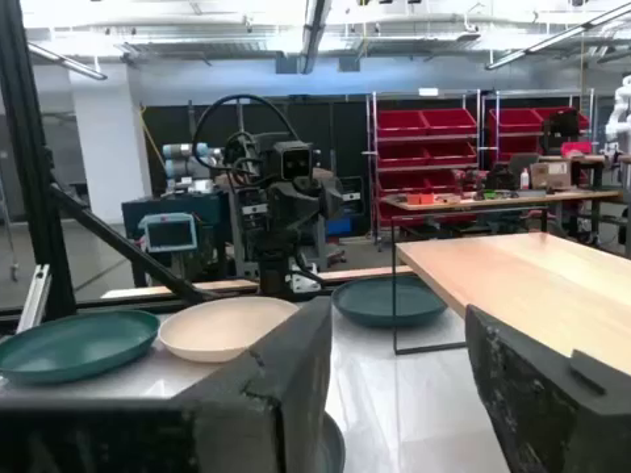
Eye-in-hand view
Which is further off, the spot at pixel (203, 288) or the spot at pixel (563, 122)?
The spot at pixel (563, 122).

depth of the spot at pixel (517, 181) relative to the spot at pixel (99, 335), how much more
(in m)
2.48 m.

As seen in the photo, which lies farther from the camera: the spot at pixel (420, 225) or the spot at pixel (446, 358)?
The spot at pixel (420, 225).

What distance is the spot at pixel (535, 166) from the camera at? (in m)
3.14 m.

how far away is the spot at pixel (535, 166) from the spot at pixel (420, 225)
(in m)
1.05 m.

